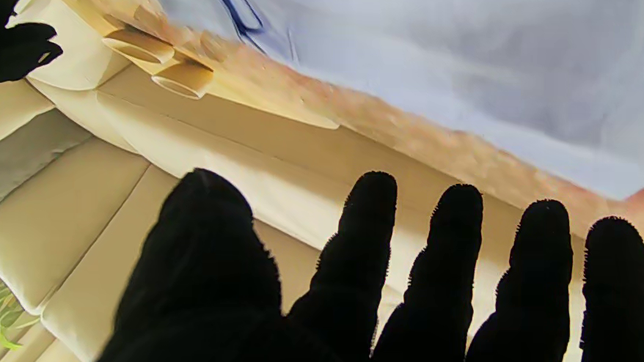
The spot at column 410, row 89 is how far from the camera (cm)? 31.6
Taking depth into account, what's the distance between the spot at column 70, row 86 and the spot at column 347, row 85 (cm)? 62.9
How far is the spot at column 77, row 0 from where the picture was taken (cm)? 95.2
